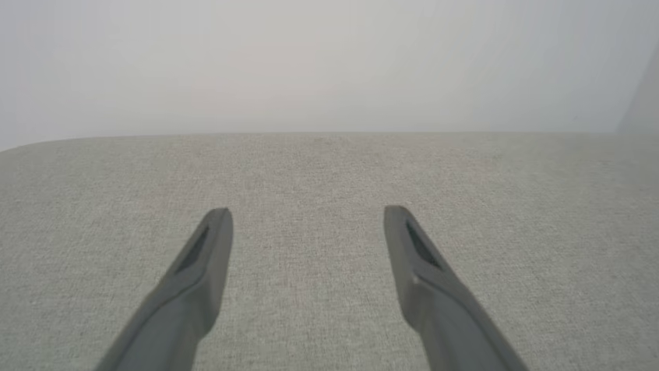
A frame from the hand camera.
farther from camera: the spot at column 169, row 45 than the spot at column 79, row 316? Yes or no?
yes
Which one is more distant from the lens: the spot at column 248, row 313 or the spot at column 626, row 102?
spot at column 626, row 102
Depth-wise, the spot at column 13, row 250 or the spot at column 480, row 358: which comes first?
spot at column 480, row 358
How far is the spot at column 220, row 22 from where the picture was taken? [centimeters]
53.5
